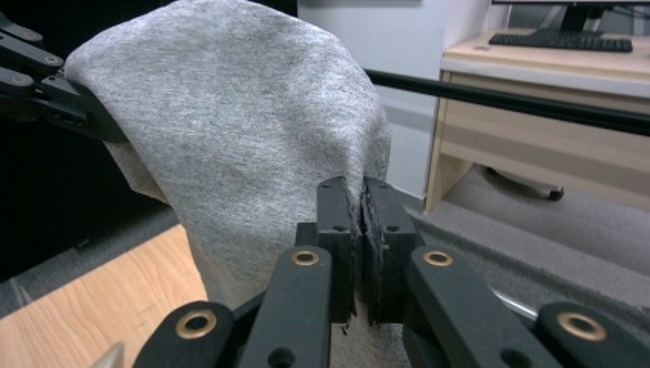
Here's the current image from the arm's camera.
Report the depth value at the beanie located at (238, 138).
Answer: 13.8 cm.
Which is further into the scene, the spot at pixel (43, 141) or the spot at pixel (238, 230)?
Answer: The spot at pixel (43, 141).
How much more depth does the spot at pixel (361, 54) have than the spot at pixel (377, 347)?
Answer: 133.6 cm.
